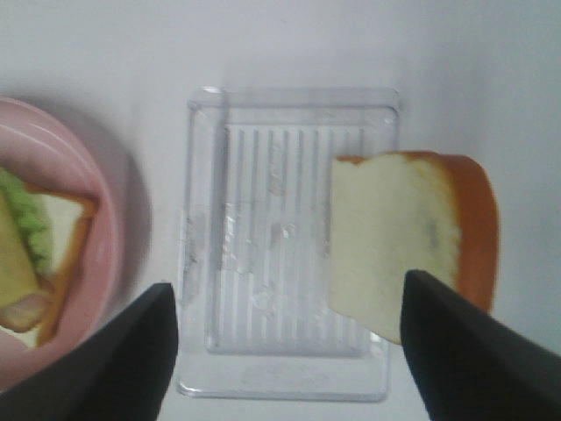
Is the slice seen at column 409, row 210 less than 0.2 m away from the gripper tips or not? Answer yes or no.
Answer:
Yes.
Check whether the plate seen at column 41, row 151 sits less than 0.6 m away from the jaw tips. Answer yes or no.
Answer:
Yes.
